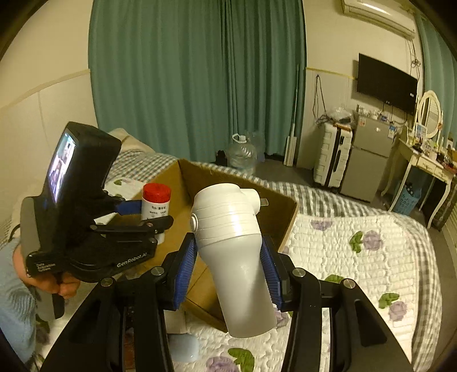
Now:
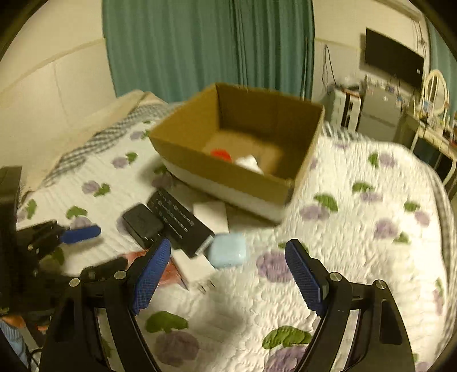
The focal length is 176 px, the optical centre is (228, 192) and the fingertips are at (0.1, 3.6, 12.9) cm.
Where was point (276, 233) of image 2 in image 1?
[229, 335]
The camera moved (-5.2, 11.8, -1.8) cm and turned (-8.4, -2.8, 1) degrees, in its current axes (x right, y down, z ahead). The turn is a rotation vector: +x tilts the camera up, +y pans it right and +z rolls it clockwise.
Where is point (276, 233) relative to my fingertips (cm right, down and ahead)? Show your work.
In image 1: (229, 335)
Lens distortion: too large to triangulate
Depth by eye ≈ 24.0 cm
Right of the camera ≈ 6.9 cm
Down from the camera ≈ 5.8 cm
Offset = (right, down, depth) - fingertips = (6.9, 5.8, 24.0) - (0.1, 3.6, 12.9) = (6.8, 2.2, 11.1) cm
Between the fingers? no
